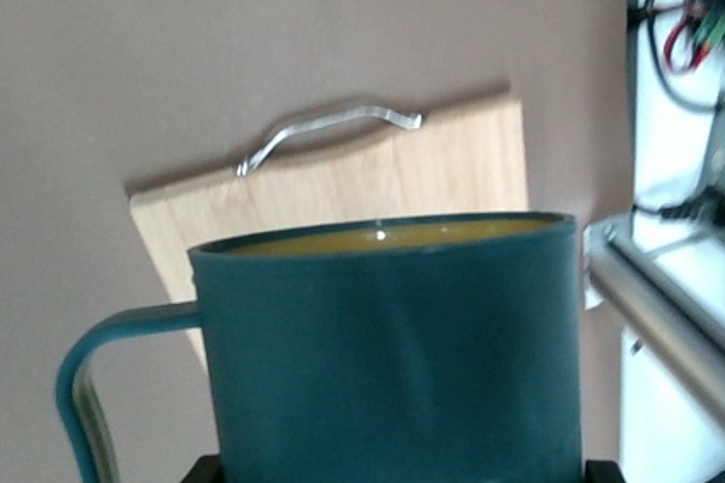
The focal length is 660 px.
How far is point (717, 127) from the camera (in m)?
0.502
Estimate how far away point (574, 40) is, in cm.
42.2
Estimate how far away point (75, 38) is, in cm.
32.8
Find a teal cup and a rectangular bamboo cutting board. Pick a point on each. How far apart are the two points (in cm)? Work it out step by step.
Teal cup: at (394, 357), depth ≈ 10.7 cm
Rectangular bamboo cutting board: at (463, 161), depth ≈ 42.1 cm
Difference across the image ≈ 7.7 cm
Depth difference = 42.1 - 10.7 = 31.4 cm
Straight-line distance = sqrt(difference across the image^2 + depth difference^2) = sqrt(7.7^2 + 31.4^2) = 32.3 cm
